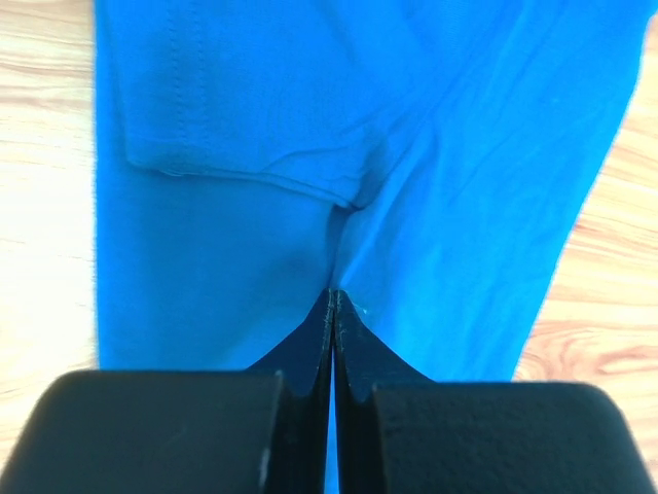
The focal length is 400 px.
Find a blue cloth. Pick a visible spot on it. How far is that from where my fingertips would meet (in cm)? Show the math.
Where the fingertips would meet: at (332, 305), depth ~ 14.9 cm
Blue cloth: at (401, 153), depth ~ 13.2 cm
Forward = object depth - fingertip depth = 13.2 - 14.9 = -1.7 cm
Right of the fingertips ~ 2.3 cm
Down from the fingertips ~ -5.2 cm
Distance = sqrt(forward**2 + right**2 + down**2) = sqrt((-1.7)**2 + 2.3**2 + (-5.2)**2) = 5.9 cm
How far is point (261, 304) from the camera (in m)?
0.14
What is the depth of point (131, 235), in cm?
11.9
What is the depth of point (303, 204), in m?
0.13
